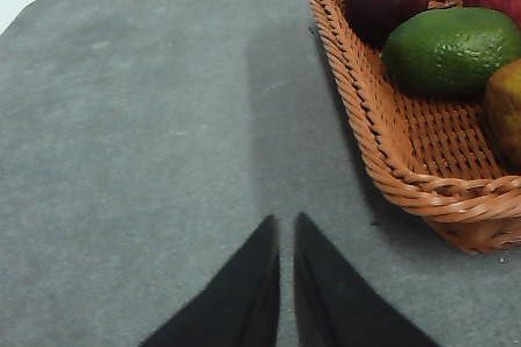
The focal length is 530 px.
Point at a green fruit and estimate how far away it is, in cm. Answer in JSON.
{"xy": [445, 50], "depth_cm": 30.9}
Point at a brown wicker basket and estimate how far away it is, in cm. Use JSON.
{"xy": [430, 160], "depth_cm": 29.4}
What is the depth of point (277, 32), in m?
0.49
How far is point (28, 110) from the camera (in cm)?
44.6
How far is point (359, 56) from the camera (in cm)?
35.5
